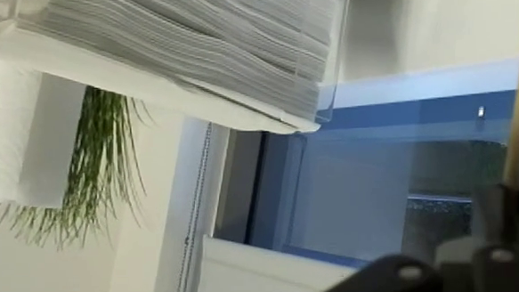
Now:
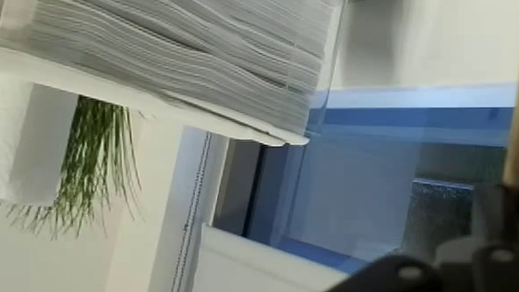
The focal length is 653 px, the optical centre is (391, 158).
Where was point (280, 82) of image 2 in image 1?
[289, 68]
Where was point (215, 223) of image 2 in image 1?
[217, 234]
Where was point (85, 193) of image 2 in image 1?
[88, 203]
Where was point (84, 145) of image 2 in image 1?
[86, 154]
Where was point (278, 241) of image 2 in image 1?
[280, 247]
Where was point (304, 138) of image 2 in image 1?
[316, 124]
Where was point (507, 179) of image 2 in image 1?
on the gripper
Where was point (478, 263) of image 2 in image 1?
on the gripper
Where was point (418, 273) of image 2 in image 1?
on the gripper
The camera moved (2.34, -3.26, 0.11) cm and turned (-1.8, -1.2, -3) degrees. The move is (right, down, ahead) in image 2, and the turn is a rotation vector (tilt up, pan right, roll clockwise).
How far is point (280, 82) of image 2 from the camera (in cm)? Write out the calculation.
Same point in image 1: (289, 68)
Lens distortion: small
Without the rotation = (289, 68) rotated by (1.8, 1.2, 3) degrees = (308, 42)
Disparity in y = 42 - 82 = -40 px
Pixels from centre = 42 - 158 = -116 px
Depth = (focal length × move down - pixels from centre × move ahead) / disparity = (653 × (-3.26) - (-116) × 0.11) / (-40) = (-2128.78 - (-12.76)) / (-40) = -2116.02 / (-40) = 52.9 cm
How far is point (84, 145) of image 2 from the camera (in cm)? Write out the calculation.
Same point in image 1: (86, 154)
Lens distortion: small
Without the rotation = (86, 154) rotated by (1.8, 1.2, 3) degrees = (103, 118)
Disparity in y = 118 - 145 = -27 px
Pixels from centre = 118 - 158 = -40 px
Depth = (focal length × move down - pixels from centre × move ahead) / disparity = (653 × (-3.26) - (-40) × 0.11) / (-27) = (-2128.78 - (-4.4)) / (-27) = -2124.38 / (-27) = 78.7 cm
